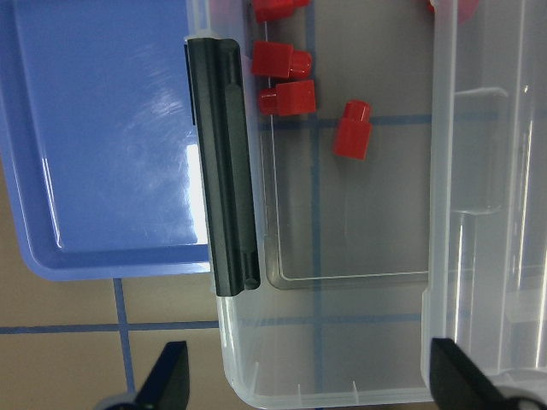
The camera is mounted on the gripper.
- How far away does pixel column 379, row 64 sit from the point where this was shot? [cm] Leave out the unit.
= 41.9
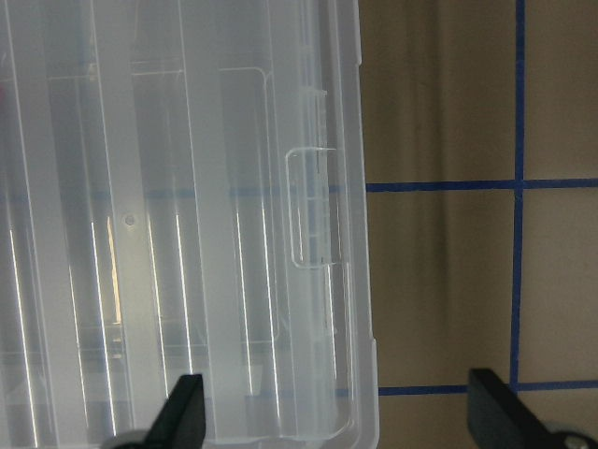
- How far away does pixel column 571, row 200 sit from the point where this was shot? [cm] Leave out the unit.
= 49.5
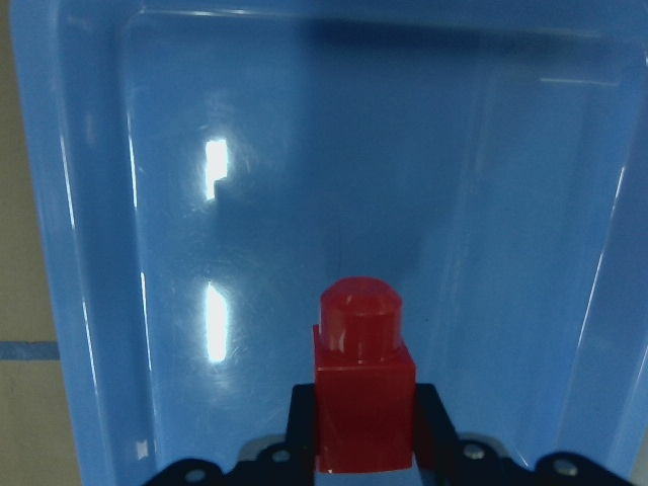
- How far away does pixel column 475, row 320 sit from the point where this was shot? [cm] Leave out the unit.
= 23.1
